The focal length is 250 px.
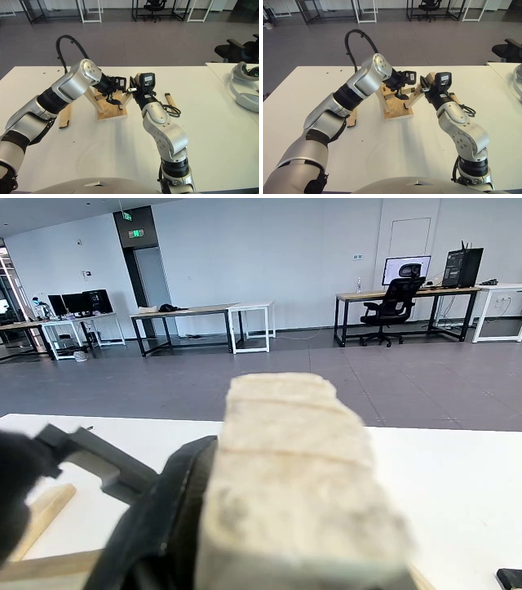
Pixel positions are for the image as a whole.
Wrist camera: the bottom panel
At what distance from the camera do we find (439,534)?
24.9 centimetres

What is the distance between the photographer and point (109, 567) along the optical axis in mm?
49

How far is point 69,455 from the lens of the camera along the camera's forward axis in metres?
0.118

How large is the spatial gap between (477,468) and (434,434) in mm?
74

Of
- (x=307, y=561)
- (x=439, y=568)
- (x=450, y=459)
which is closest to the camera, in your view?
(x=307, y=561)

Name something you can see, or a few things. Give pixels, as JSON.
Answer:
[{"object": "pale leg", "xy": [286, 468]}]

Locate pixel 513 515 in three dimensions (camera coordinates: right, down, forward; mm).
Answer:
(270, 111, 255)

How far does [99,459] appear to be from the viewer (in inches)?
4.75

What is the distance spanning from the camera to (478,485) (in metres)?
0.292

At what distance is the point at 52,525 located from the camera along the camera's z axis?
0.990ft

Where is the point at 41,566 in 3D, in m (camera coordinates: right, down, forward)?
(-0.167, 0.120, 0.185)

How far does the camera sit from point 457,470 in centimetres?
31.5

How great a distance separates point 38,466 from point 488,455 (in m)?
0.463

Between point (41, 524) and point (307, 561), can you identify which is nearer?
point (307, 561)

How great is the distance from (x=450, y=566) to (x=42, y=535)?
17.33 inches

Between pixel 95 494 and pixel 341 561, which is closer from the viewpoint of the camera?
pixel 341 561

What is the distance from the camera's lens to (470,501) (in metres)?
0.276
